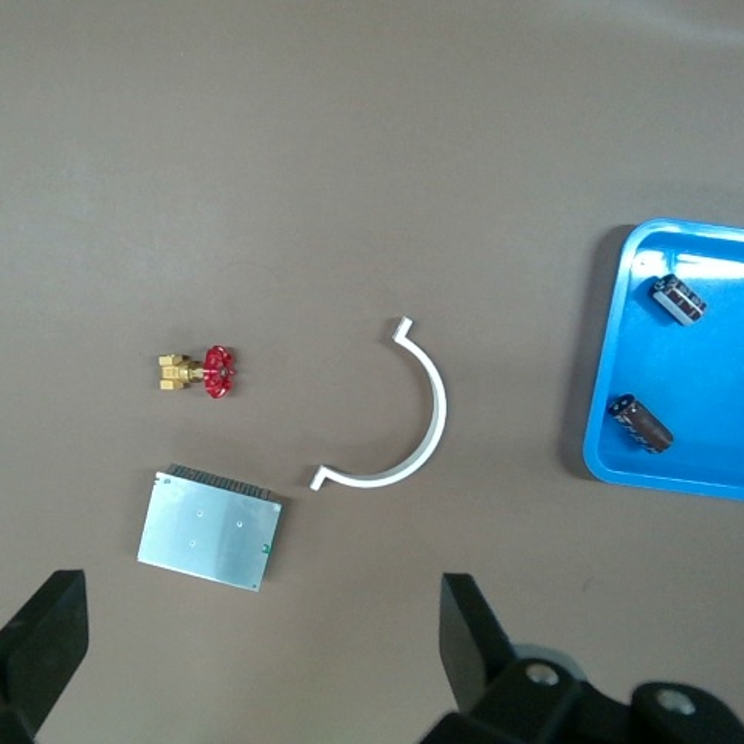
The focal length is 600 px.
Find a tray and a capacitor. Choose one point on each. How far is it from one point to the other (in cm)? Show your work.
Tray: pixel (715, 375), depth ≈ 61.4 cm
Capacitor: pixel (639, 422), depth ≈ 59.3 cm
Offset across the image ≈ 10.2 cm
Depth offset = 61.4 - 59.3 = 2.1 cm
Total distance = √(offset across the image² + depth offset²) = √(10.2² + 2.1²) = 10.4 cm
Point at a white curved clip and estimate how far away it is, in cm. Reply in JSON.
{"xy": [391, 476], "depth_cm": 61.2}
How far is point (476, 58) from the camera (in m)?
0.579
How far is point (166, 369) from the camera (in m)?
0.604
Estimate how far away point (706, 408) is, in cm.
61.8
